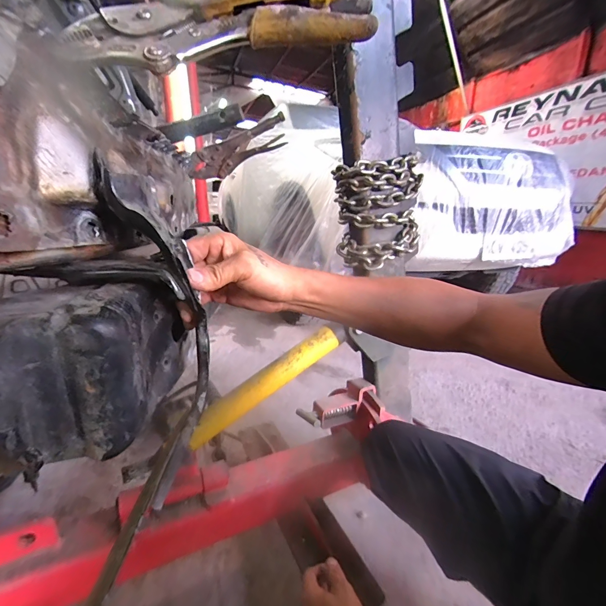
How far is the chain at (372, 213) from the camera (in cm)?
72.6
